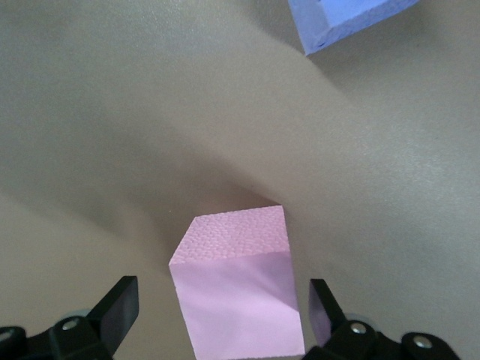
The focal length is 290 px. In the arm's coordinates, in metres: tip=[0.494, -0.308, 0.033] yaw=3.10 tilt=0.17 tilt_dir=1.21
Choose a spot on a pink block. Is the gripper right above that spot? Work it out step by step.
Pink block: at (232, 273)
Going straight down, the gripper lands at: (224, 293)
Offset right in the picture ≈ 0.008 m
Offset up in the picture ≈ 0.027 m
Picture right, in the arm's axes = (cos(yaw), sin(yaw)) = (cos(3.10), sin(3.10)) = (-0.999, 0.042)
Picture up, in the arm's axes = (-sin(yaw), cos(yaw)) = (-0.042, -0.999)
Move = offset right × picture right + offset up × picture up = 0.008 × (-0.999, 0.042) + 0.027 × (-0.042, -0.999) = (-0.009, -0.027) m
New position = tip + move = (0.494, -0.308) + (-0.009, -0.027) = (0.485, -0.335) m
Distance to move = √((-0.009)² + (-0.027)²) = 0.028 m
Lined up (within 0.02 m)? 0.028 ≥ 0.02, so no
